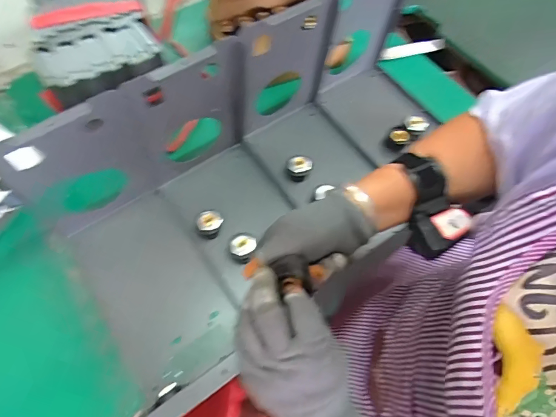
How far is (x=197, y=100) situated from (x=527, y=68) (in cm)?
117.0

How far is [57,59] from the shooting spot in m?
0.471

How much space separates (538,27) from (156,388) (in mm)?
1342

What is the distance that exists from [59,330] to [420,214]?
1.498 feet

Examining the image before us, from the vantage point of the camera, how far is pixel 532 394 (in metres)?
0.247

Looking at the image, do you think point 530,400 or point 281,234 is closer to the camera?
point 530,400

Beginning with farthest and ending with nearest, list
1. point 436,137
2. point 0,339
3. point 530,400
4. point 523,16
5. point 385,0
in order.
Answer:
point 523,16 > point 385,0 > point 0,339 > point 436,137 > point 530,400

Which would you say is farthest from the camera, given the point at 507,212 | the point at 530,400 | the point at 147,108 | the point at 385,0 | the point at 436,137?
the point at 385,0

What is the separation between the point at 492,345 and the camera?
10.64 inches

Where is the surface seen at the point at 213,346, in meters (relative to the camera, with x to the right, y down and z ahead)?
(-0.082, 0.174, 0.494)

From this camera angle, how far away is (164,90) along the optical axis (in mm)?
415

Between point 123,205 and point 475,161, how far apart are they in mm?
442

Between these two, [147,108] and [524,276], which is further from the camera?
[147,108]

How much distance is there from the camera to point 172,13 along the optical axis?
0.736 m

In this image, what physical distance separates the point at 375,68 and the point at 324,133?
0.584 ft

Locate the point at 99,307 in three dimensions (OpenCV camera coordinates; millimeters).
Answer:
(-240, 132, 510)

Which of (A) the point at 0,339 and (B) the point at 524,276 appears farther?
(A) the point at 0,339

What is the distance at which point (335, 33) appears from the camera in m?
0.598

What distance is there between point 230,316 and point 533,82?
416mm

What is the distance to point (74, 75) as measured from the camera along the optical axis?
0.464 metres

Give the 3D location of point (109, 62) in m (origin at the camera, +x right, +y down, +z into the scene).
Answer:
(-0.224, -0.194, 0.486)

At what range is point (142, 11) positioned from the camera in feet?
1.764

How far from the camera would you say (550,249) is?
0.255 metres
